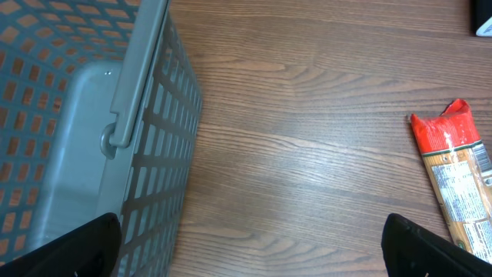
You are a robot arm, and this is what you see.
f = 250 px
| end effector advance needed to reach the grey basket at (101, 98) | 35.8cm. |
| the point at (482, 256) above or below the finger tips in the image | Below. |
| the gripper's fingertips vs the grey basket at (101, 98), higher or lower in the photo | Lower. |
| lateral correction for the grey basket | Left by 26.0cm. |
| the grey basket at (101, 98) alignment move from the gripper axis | Left by 26.0cm, down by 5.8cm. |
